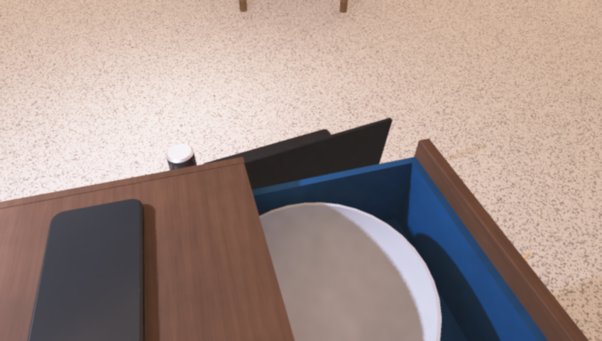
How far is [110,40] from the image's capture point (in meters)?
1.36

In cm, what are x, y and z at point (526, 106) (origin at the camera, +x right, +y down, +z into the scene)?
(63.2, -18.0, 114.1)

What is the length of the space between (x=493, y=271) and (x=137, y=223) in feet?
0.97

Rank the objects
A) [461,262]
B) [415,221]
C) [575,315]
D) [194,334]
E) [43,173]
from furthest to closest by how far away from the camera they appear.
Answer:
[43,173]
[575,315]
[415,221]
[461,262]
[194,334]

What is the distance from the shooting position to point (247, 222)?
0.34 m

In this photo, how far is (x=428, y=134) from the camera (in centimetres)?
104.6

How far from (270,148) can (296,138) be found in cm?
7.3

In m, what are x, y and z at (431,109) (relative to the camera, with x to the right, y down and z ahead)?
(0.360, -0.170, 1.124)

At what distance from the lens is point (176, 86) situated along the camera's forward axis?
118.1 cm

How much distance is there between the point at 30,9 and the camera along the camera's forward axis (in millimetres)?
1522

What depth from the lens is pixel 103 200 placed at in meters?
0.35

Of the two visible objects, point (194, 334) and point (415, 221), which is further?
point (415, 221)

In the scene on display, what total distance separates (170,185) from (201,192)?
2.9 cm

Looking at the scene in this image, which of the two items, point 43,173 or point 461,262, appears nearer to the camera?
point 461,262

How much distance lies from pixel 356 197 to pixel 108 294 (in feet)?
0.86

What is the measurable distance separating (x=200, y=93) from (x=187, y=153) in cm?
42.4

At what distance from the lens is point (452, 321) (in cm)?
41.1

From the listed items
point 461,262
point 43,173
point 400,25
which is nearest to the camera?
point 461,262

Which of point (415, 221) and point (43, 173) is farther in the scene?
point (43, 173)

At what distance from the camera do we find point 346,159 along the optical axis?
0.78 meters

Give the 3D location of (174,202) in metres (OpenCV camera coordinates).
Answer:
(-0.108, 0.028, 0.349)

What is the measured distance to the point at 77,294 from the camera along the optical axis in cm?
27.9

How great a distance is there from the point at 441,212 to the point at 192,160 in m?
0.53
